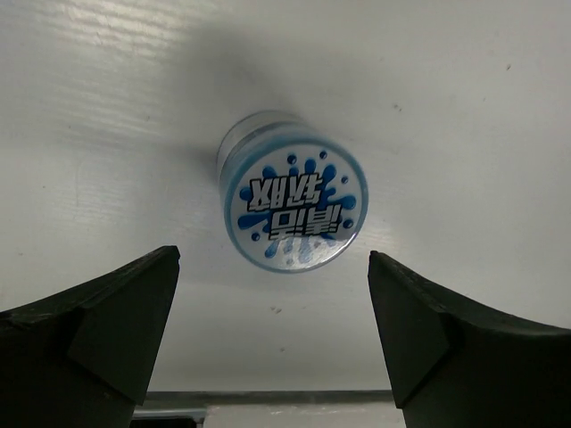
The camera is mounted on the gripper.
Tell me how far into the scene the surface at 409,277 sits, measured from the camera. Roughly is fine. 108 mm.
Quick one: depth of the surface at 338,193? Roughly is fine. 152 mm.
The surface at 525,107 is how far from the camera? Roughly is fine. 235 mm.
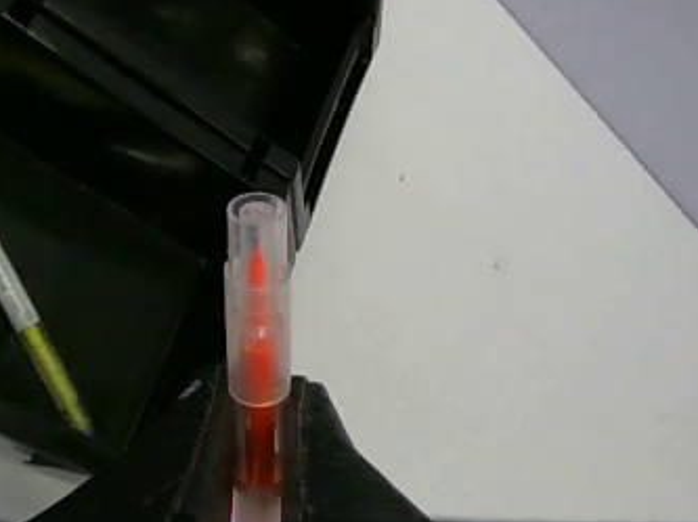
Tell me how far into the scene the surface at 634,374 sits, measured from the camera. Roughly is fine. 552 mm.
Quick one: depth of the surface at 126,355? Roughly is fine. 332 mm.
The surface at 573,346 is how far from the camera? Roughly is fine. 516 mm.
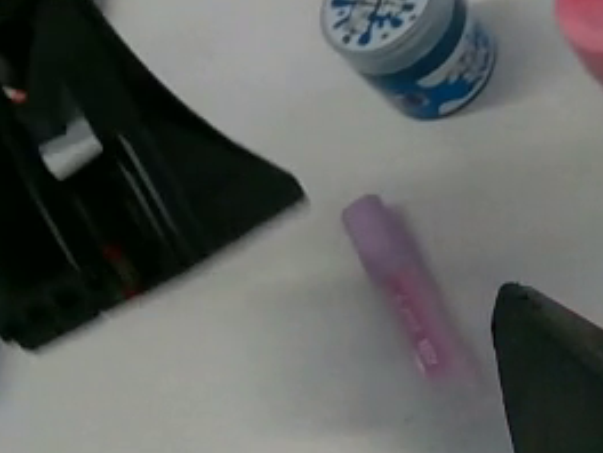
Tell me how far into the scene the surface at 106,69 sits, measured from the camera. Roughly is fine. 280 mm.
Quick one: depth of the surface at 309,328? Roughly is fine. 465 mm.
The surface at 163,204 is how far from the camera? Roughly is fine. 272 mm.
